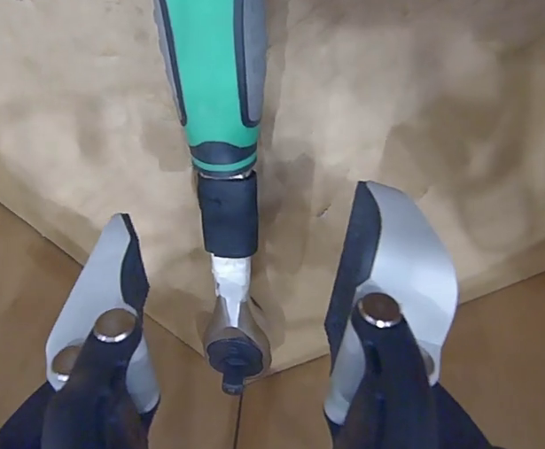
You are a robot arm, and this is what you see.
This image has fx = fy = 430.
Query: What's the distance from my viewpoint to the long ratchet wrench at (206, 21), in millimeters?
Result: approximately 102 millimeters
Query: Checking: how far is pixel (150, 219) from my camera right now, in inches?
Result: approximately 7.0 inches
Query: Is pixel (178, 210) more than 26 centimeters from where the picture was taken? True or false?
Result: false
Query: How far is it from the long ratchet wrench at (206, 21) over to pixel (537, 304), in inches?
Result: approximately 6.3 inches
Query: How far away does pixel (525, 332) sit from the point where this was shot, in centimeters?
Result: approximately 16.8 centimeters
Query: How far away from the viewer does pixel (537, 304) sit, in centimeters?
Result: approximately 17.1 centimeters
